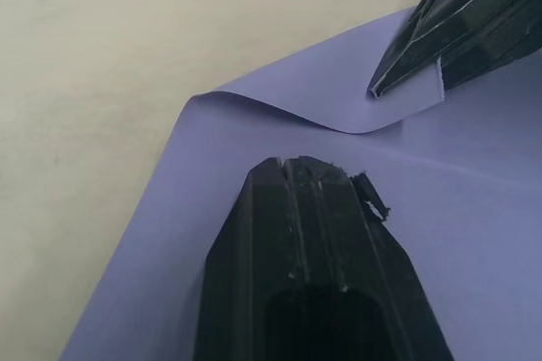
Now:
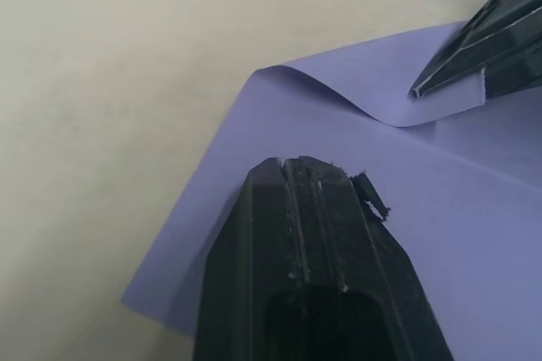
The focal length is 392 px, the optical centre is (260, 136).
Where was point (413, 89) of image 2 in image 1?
[370, 90]
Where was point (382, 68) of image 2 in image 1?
[340, 71]
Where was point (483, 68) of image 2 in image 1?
[438, 59]
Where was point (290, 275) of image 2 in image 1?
on the gripper
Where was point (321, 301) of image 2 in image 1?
on the gripper
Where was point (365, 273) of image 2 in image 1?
on the gripper
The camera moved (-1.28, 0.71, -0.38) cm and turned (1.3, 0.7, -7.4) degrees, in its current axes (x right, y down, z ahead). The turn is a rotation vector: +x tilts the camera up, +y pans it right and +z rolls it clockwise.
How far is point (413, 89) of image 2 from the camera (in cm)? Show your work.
Match in image 1: (370, 90)
Lens distortion: small
Without the rotation = (370, 90) rotated by (-1.3, -0.7, 7.4) degrees = (369, 113)
Shift in x = 369 - 413 = -44 px
Pixels from centre = 369 - 260 = 109 px
Depth = (focal length * move right - pixels from centre * move ahead) / shift = (392 * (-1.28) - 109 * (-0.38)) / (-44) = (-501.76 - (-41.42)) / (-44) = -460.34 / (-44) = 10.5 cm
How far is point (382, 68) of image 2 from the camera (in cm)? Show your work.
Match in image 1: (340, 71)
Lens distortion: small
Without the rotation = (340, 71) rotated by (-1.3, -0.7, 7.4) degrees = (342, 91)
Shift in x = 342 - 382 = -40 px
Pixels from centre = 342 - 260 = 82 px
Depth = (focal length * move right - pixels from centre * move ahead) / shift = (392 * (-1.28) - 82 * (-0.38)) / (-40) = (-501.76 - (-31.16)) / (-40) = -470.6 / (-40) = 11.8 cm
